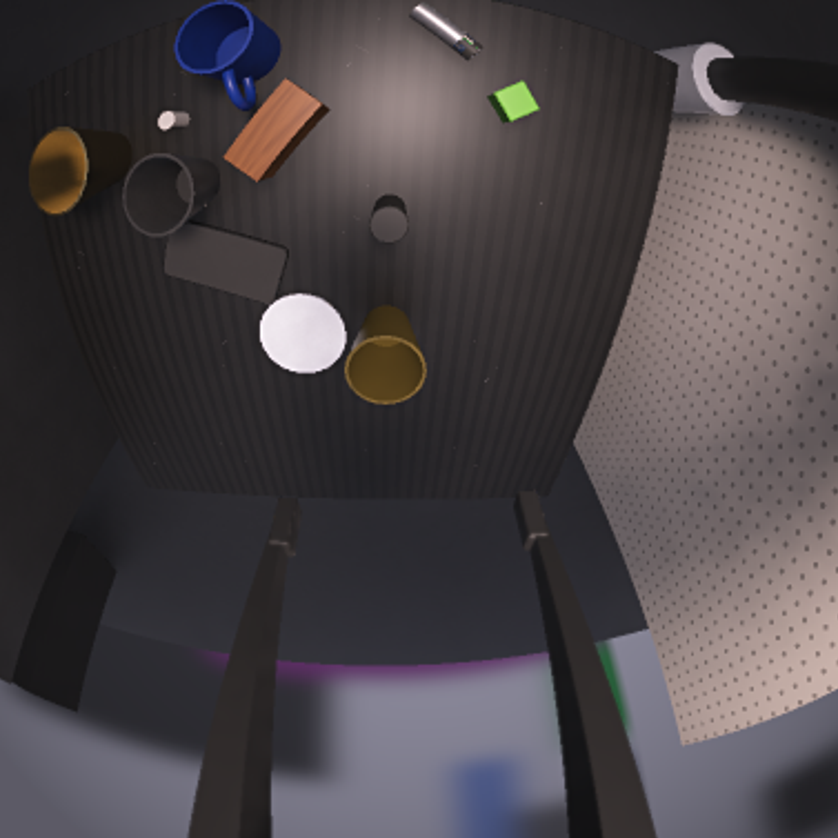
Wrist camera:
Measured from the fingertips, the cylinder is 0.241 m away.
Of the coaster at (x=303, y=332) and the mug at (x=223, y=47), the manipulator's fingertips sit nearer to the coaster.
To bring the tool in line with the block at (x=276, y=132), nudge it left.
